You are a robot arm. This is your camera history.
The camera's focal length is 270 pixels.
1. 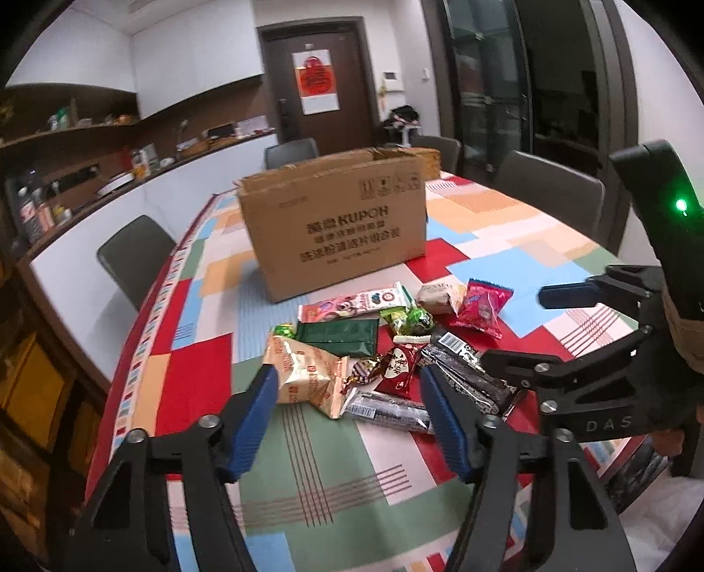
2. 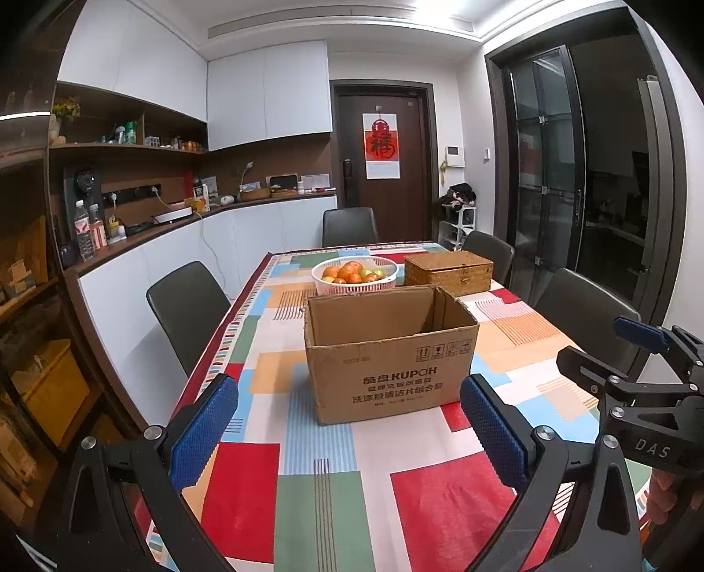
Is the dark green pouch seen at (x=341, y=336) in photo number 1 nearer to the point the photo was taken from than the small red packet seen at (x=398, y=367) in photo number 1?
No
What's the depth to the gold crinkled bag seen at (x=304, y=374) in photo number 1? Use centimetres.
About 20.9 cm
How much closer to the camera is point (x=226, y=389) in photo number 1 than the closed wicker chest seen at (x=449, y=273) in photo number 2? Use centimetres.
46.1 cm
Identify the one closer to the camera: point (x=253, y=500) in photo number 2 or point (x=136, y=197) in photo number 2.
Point (x=253, y=500) in photo number 2
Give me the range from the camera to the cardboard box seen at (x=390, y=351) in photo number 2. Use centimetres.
About 32.5 cm
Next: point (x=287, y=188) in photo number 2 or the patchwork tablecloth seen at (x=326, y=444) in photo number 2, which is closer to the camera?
The patchwork tablecloth seen at (x=326, y=444) in photo number 2
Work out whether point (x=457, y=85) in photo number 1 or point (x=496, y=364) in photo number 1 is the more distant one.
Point (x=457, y=85) in photo number 1
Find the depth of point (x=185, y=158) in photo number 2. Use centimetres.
About 172.9 cm
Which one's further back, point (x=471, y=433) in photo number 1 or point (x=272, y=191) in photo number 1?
Point (x=272, y=191) in photo number 1
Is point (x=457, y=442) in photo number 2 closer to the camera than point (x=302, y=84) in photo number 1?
Yes
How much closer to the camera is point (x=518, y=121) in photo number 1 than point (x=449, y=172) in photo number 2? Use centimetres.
113.3 cm
